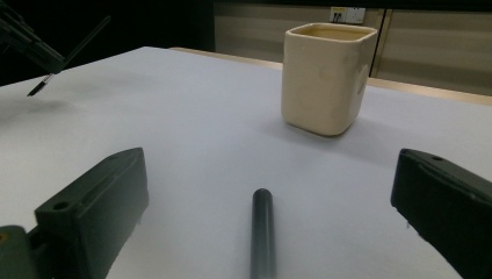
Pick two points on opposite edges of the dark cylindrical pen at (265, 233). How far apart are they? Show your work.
Real span ≈ 1.5 cm
Edge pixels: (252, 233), (274, 233)
Apparent span = 274 - 252 = 22 px
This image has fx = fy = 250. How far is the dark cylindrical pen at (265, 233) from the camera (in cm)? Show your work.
Depth = focal length × real span / apparent span = 250 × 1.5 / 22 = 17.0 cm
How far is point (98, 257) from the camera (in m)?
0.061
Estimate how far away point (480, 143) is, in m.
0.272
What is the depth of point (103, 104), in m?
0.390
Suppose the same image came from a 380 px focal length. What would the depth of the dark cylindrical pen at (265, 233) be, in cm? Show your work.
Depth = focal length × real span / apparent span = 380 × 1.5 / 22 = 25.9 cm
